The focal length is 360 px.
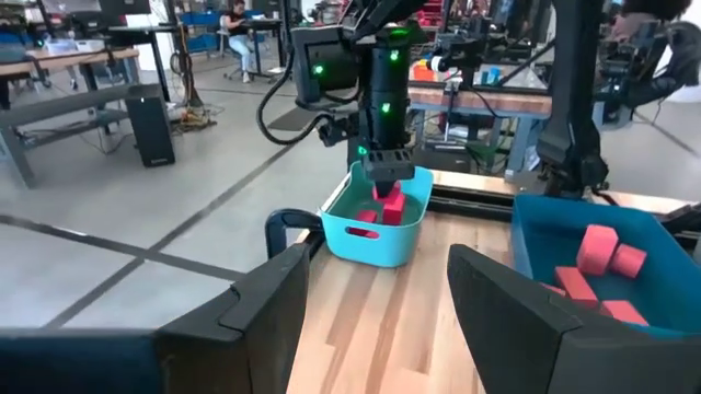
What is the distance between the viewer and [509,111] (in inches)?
60.30

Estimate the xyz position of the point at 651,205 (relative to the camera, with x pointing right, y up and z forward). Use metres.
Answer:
(0.541, -0.009, 0.636)

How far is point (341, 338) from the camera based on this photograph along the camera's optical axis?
398 mm

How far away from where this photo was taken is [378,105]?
0.419m

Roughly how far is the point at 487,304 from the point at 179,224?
8.203ft

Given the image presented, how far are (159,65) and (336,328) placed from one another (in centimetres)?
472.7

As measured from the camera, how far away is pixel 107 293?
1729mm

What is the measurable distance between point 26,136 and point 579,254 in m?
3.994

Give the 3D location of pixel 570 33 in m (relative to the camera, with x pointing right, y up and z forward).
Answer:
(0.296, 0.227, 0.477)

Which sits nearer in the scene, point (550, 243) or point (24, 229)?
point (550, 243)

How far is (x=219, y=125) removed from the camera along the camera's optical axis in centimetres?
425.8

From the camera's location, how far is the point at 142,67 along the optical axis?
4221 millimetres

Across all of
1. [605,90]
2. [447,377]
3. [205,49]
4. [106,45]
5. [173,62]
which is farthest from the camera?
[205,49]

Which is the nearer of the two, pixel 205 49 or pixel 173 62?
pixel 173 62

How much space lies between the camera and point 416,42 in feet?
1.239

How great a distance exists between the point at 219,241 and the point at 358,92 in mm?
1917

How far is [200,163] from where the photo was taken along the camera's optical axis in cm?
320.3

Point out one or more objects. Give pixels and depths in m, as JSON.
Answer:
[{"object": "teal bin", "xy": [353, 236], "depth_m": 0.485}]
